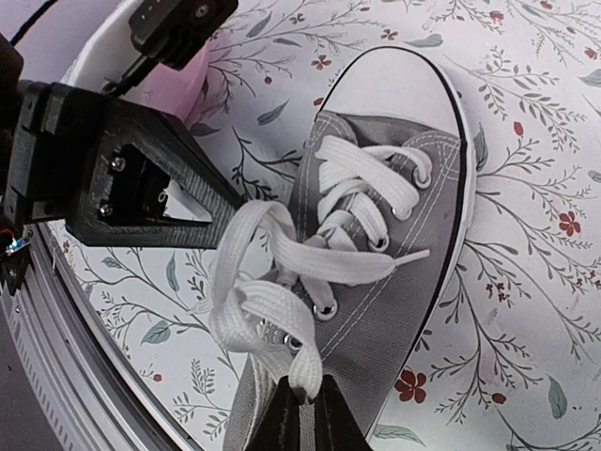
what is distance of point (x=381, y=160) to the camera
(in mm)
It's 122 mm away.
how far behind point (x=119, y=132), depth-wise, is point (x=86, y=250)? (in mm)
About 140 mm.
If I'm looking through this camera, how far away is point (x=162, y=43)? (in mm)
It's about 118 mm away.
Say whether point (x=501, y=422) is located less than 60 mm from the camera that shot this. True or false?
false
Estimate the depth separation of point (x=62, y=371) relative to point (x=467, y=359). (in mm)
98 mm more distance.
